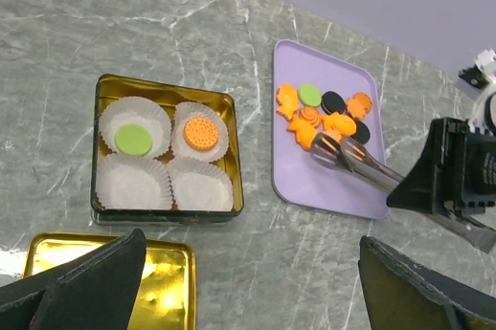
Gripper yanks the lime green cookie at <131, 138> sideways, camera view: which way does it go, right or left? Right.
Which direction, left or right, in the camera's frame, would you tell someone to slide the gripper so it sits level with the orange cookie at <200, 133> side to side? Left.
